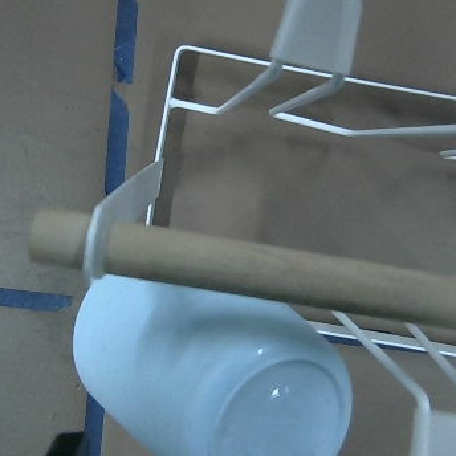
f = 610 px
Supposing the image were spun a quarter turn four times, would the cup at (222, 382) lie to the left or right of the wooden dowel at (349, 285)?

left

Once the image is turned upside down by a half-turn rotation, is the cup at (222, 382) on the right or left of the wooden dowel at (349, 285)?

right

